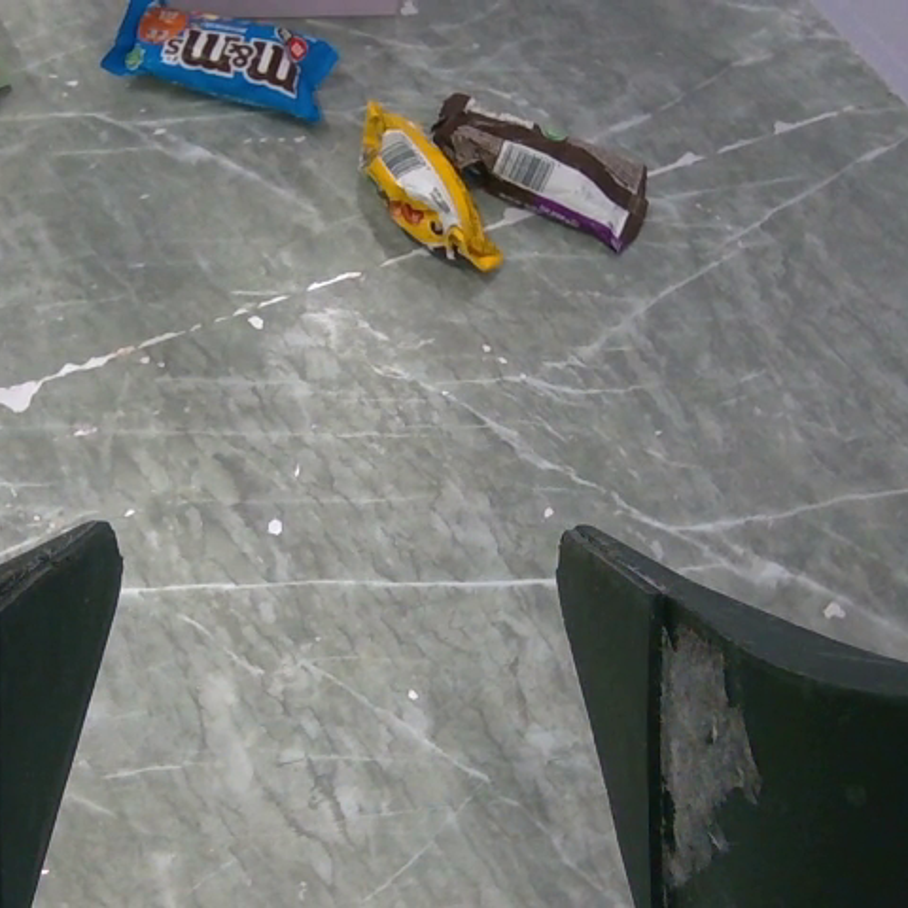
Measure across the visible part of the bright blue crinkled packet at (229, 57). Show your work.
Actual size ≈ 12.3 cm
Endpoints: (117, 31), (321, 80)
Apparent size = sqrt((321 - 117)^2 + (80 - 31)^2) = 210 px
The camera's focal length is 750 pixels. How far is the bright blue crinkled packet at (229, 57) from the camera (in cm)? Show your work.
Distance from the camera = focal length * actual size / apparent size = 750 * 12.3 / 210 = 43.9 cm
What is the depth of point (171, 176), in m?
0.43
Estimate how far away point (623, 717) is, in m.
0.12
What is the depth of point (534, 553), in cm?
35.2
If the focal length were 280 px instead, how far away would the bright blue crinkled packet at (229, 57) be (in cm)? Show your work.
Distance from the camera = focal length * actual size / apparent size = 280 * 12.3 / 210 = 16.4 cm
